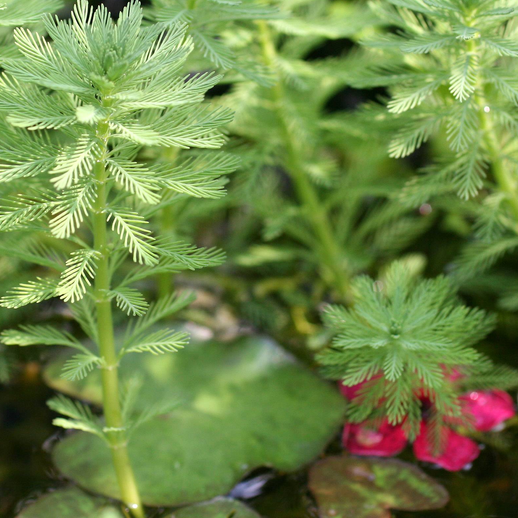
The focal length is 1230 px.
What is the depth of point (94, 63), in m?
0.372
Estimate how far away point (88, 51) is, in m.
0.373
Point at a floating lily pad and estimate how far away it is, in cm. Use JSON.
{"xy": [210, 420], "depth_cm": 47.1}
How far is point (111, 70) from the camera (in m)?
0.371
